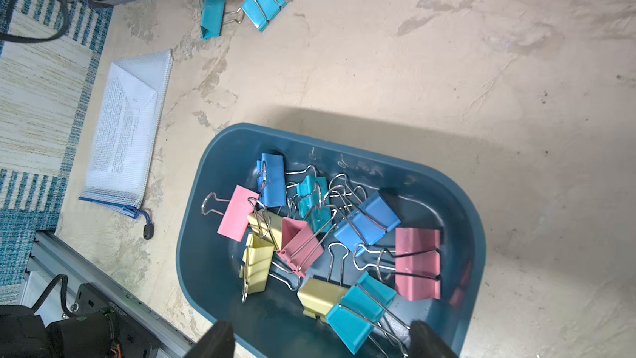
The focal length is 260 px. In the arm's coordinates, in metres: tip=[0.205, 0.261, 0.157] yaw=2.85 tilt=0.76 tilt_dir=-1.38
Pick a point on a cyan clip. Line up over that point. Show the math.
Cyan clip: at (357, 313)
Going straight down, the gripper lands at: (383, 288)
Offset right in the picture ≈ -0.018 m
Offset up in the picture ≈ -0.017 m
Picture right, in the arm's axes = (cos(yaw), sin(yaw)) = (cos(2.85), sin(2.85)) = (-0.958, 0.287)
Picture up, in the arm's axes = (-sin(yaw), cos(yaw)) = (-0.287, -0.958)
Move = offset right × picture right + offset up × picture up = -0.018 × (-0.958, 0.287) + (-0.017) × (-0.287, -0.958) = (0.022, 0.011) m
Target = tip + move = (0.205, 0.261) + (0.022, 0.011) = (0.227, 0.272) m
Distance to move = √(0.022² + 0.011²) = 0.025 m
Lined up already (within 0.02 m)? 0.025 ≥ 0.02, so no
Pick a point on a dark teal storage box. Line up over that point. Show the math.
Dark teal storage box: at (460, 211)
Going straight down, the gripper lands at: (383, 288)
Offset right in the picture ≈ 0.057 m
Offset up in the picture ≈ 0.053 m
Picture right, in the arm's axes = (cos(yaw), sin(yaw)) = (cos(2.85), sin(2.85)) = (-0.958, 0.287)
Picture up, in the arm's axes = (-sin(yaw), cos(yaw)) = (-0.287, -0.958)
Move = offset right × picture right + offset up × picture up = 0.057 × (-0.958, 0.287) + 0.053 × (-0.287, -0.958) = (-0.070, -0.034) m
Target = tip + move = (0.205, 0.261) + (-0.070, -0.034) = (0.135, 0.227) m
Distance to move = √((-0.070)² + (-0.034)²) = 0.078 m
Lined up already (within 0.02 m)? 0.078 ≥ 0.02, so no
